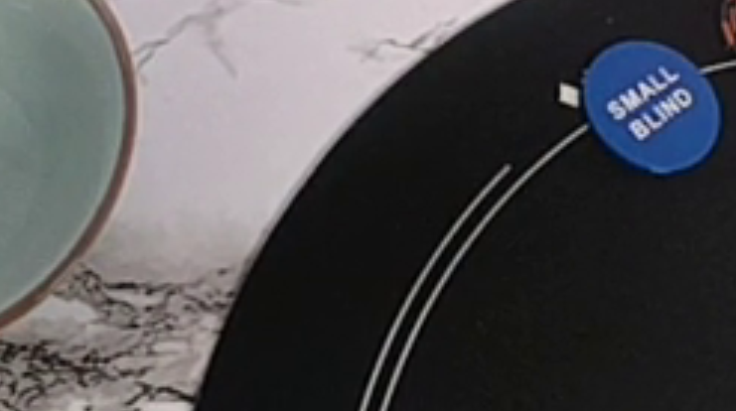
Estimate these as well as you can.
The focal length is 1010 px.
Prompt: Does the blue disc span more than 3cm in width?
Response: Yep

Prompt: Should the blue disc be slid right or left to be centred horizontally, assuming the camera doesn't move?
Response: left

